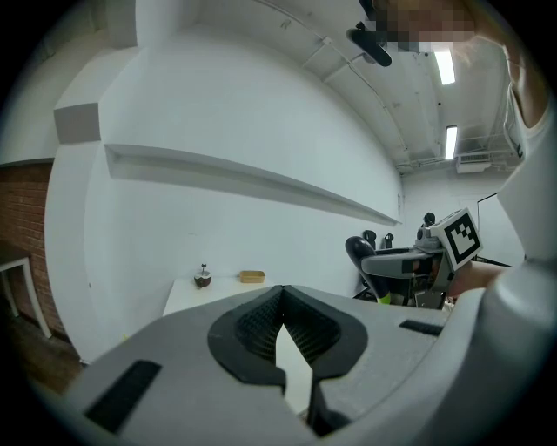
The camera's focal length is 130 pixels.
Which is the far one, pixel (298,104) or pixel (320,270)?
pixel (320,270)

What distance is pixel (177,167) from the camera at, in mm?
659

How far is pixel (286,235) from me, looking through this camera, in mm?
1078

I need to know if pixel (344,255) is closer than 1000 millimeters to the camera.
no

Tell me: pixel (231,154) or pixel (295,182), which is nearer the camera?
pixel (231,154)

